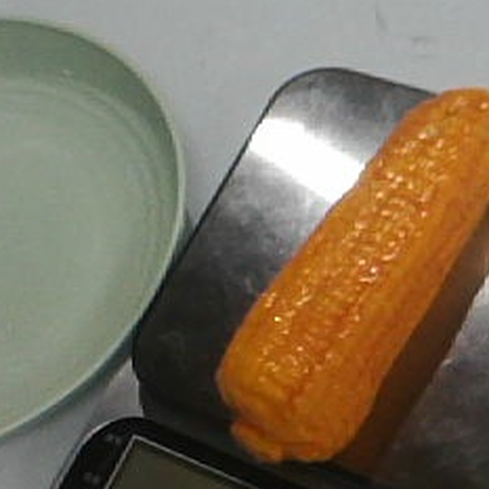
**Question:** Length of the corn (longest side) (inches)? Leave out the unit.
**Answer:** 5

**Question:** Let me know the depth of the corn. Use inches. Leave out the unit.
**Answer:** 11

